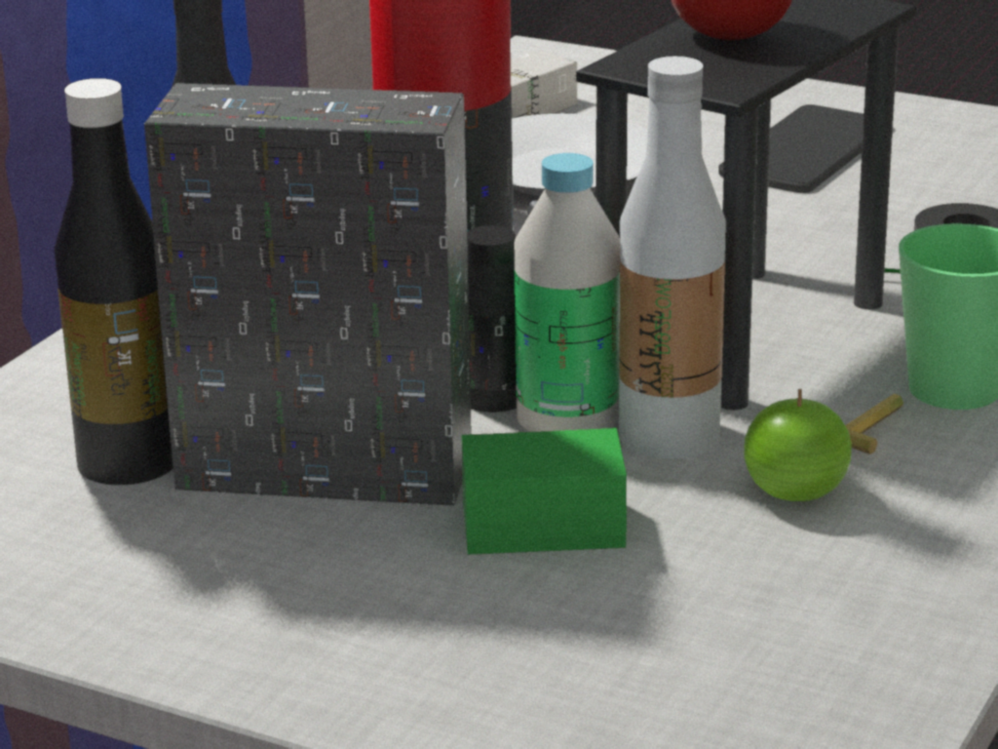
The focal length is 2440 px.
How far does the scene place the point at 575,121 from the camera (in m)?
1.890

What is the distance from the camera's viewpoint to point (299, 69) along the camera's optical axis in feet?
7.379

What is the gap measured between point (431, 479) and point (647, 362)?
0.143 m

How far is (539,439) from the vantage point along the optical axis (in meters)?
1.357

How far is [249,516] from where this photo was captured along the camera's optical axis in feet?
4.519

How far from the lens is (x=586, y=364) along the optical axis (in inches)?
56.45

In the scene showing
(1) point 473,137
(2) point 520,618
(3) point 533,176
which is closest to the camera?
(2) point 520,618

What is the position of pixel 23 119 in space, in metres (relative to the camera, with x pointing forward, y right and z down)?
(1.892, -0.368, -0.197)

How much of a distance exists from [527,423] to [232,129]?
27.8cm

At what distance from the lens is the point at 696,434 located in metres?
1.427

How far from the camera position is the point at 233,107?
52.17 inches

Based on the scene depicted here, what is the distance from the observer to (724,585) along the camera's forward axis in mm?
1302

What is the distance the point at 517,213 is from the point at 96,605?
1.897ft

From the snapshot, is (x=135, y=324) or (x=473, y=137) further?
(x=473, y=137)

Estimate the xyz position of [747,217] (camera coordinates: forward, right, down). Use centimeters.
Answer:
(143.0, 14.5, -9.1)

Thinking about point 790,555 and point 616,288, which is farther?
point 616,288

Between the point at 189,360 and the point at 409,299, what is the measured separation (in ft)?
0.439
